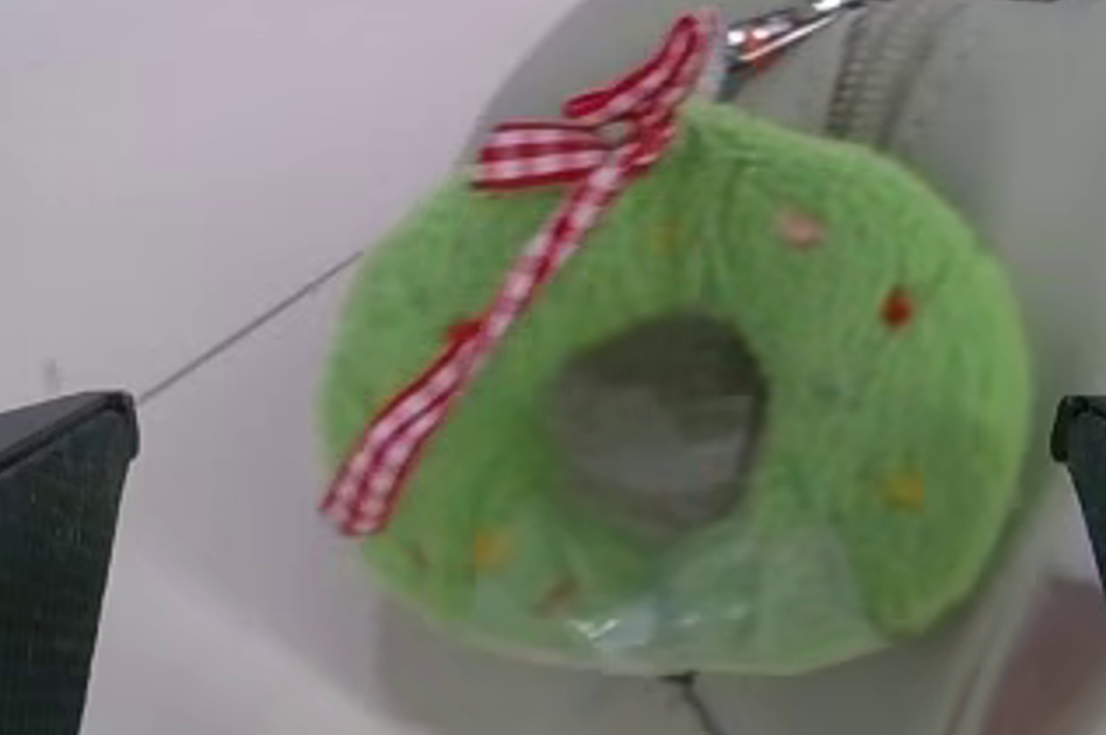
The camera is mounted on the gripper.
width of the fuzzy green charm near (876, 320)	1.9 inches
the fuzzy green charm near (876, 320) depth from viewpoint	4.9 inches
